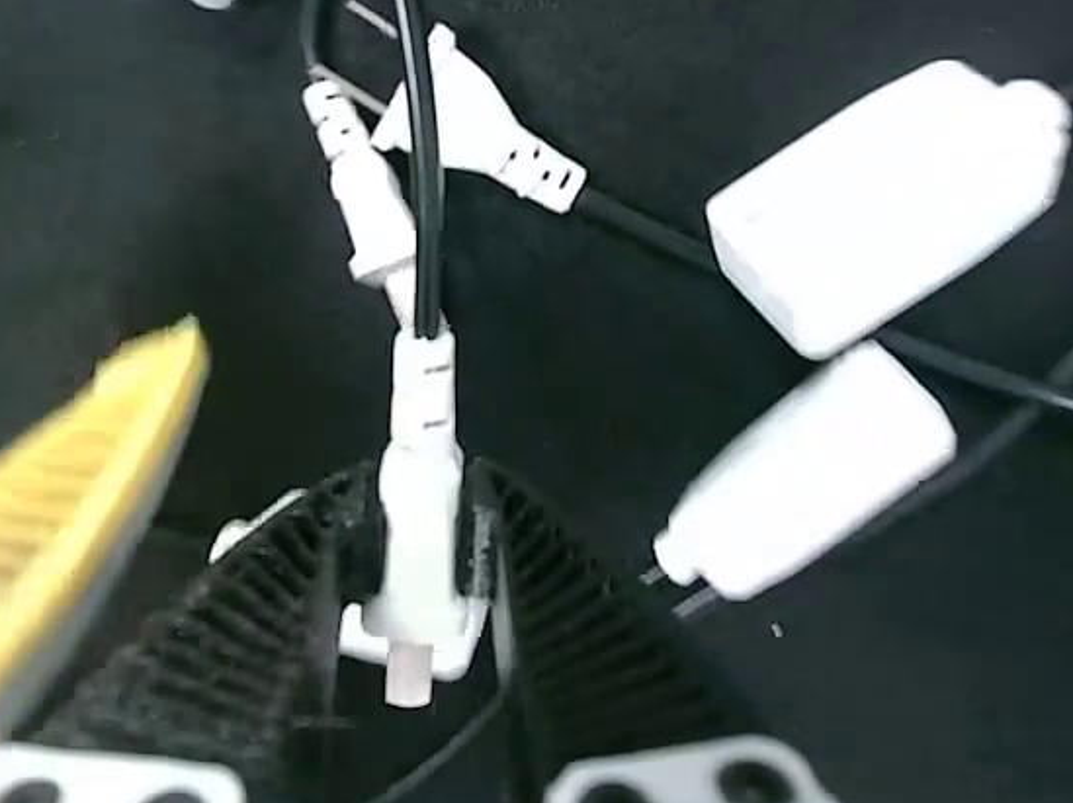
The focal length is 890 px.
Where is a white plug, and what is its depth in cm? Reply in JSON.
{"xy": [860, 434], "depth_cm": 14.7}
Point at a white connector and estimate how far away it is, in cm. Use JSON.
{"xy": [483, 137], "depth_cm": 16.2}
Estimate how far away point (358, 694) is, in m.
0.203
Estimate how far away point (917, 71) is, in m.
0.149
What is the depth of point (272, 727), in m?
0.080
